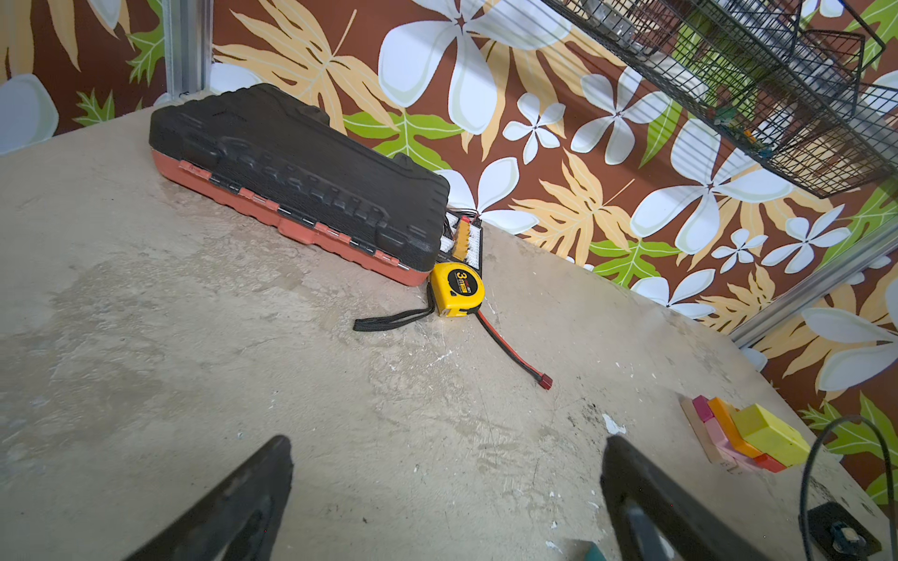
The physical width of the yellow block at [765, 431] comes out to 37 mm.
The picture puts the black case at a depth of 295 mm.
